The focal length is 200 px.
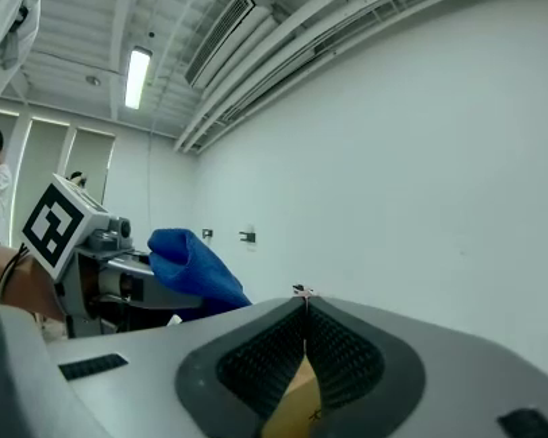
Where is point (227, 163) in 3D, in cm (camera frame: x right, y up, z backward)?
(-66.9, 77.2, -280.5)

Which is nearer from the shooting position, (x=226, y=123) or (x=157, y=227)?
(x=226, y=123)

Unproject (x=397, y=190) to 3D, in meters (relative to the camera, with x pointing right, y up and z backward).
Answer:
(0.679, 0.149, -0.987)

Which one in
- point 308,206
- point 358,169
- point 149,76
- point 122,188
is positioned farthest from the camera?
point 122,188

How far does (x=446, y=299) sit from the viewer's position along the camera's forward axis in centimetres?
74.2

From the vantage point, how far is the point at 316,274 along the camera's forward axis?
141.5 centimetres

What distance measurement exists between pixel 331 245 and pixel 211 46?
2035 millimetres

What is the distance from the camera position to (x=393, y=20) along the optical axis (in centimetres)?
82.4

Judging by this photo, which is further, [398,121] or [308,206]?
[308,206]

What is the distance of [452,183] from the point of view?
2.465ft

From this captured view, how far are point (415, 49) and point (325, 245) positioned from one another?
1.469 meters

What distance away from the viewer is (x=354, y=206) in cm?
120.9

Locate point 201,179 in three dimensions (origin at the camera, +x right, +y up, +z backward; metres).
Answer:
(-1.337, 0.700, -3.650)

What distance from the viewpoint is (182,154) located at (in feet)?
12.948

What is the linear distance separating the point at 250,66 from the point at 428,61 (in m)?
1.455

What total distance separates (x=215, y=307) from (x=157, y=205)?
13.210 feet

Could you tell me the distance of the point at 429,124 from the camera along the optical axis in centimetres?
82.8

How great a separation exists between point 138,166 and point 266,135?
2842 millimetres

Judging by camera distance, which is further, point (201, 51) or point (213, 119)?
point (213, 119)

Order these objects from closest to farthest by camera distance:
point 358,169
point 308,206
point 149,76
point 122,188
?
point 358,169 → point 308,206 → point 149,76 → point 122,188

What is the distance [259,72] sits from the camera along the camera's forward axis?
1.627 meters

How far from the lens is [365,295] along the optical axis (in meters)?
1.100

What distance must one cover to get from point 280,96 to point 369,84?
3.611 ft
